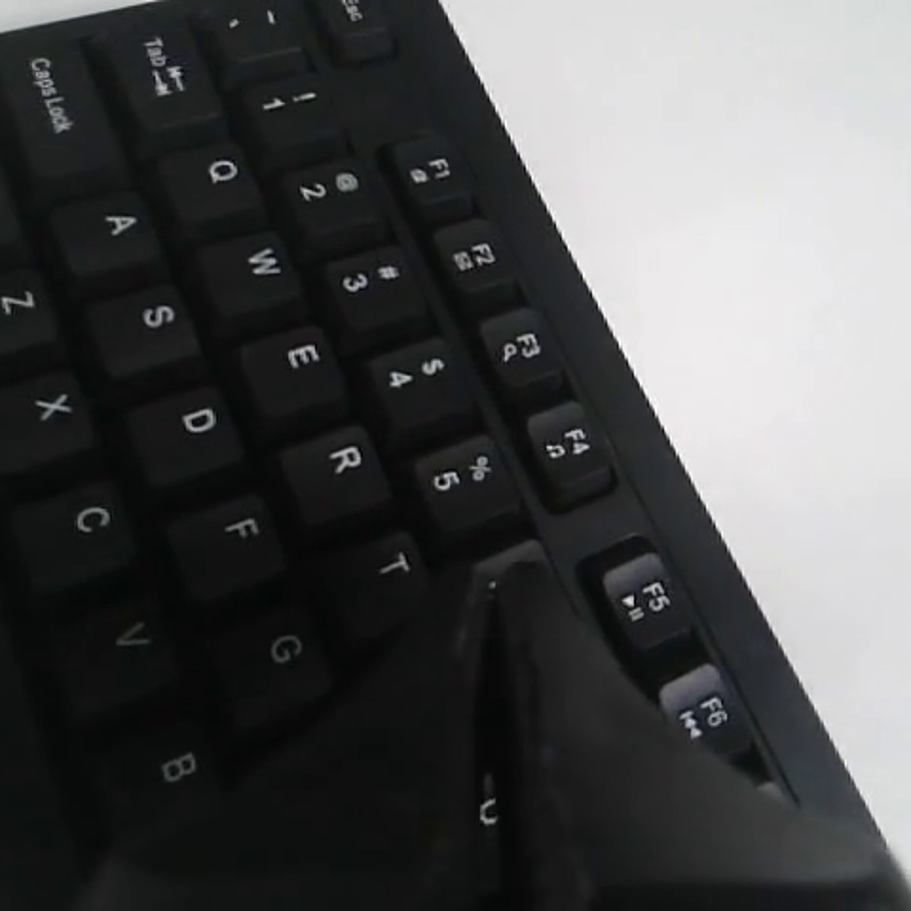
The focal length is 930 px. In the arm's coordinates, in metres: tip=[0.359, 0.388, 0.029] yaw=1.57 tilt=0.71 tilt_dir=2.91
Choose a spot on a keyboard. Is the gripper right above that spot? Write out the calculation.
Keyboard: pixel (245, 350)
Where the gripper would land: (456, 689)
Offset right in the image ≈ -0.035 m
Offset up in the image ≈ 0.052 m
Image right, in the arm's axes = (cos(yaw), sin(yaw)) = (cos(1.57), sin(1.57)) = (0.001, 1.000)
Image up, in the arm's axes = (-sin(yaw), cos(yaw)) = (-1.000, 0.001)
Move = offset right · image right + offset up · image up = -0.035 · (0.001, 1.000) + 0.052 · (-1.000, 0.001) = (-0.052, -0.035) m
New position = tip + move = (0.359, 0.388) + (-0.052, -0.035) = (0.307, 0.353) m
Distance to move = √((-0.052)² + (-0.035)²) = 0.063 m
Lined up (within 0.02 m)? 0.063 ≥ 0.02, so no
